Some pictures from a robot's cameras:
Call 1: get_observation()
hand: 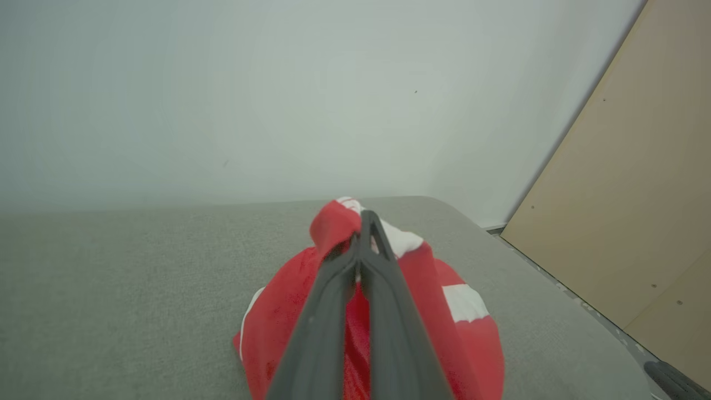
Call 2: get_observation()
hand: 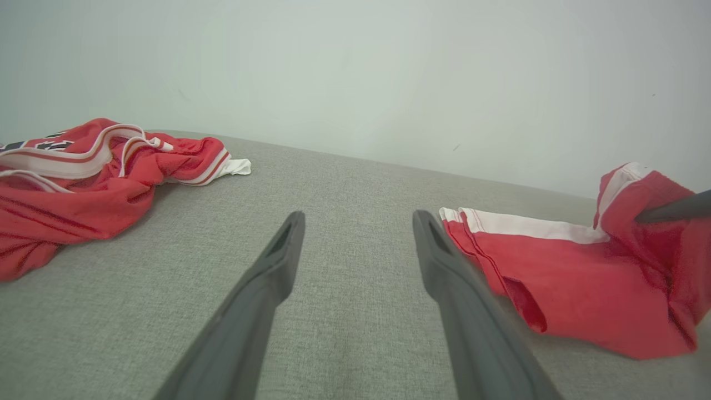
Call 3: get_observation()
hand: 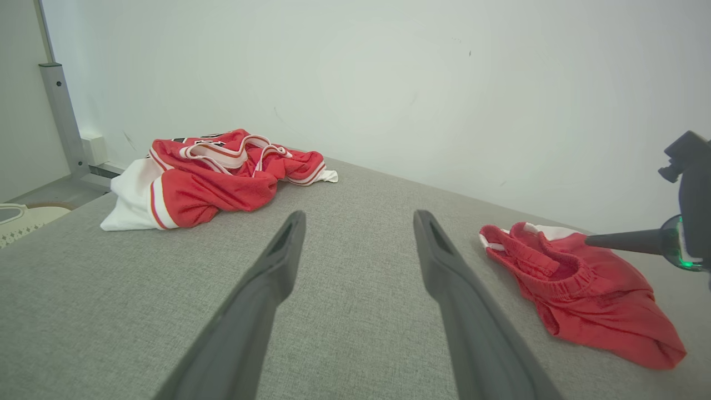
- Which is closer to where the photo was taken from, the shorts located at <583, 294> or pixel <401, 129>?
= shorts located at <583, 294>
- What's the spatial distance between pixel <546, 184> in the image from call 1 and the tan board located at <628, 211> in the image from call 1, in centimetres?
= 28.1
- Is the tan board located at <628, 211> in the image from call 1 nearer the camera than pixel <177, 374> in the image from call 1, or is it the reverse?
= pixel <177, 374> in the image from call 1
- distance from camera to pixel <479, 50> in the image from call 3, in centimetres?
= 53.5
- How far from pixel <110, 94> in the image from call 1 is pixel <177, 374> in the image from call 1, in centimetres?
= 38.4
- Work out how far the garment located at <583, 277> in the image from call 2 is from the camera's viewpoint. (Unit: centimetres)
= 23.0
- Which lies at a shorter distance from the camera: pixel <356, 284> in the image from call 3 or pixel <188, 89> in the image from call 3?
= pixel <356, 284> in the image from call 3
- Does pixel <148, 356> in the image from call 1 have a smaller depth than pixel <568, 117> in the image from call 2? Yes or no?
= Yes
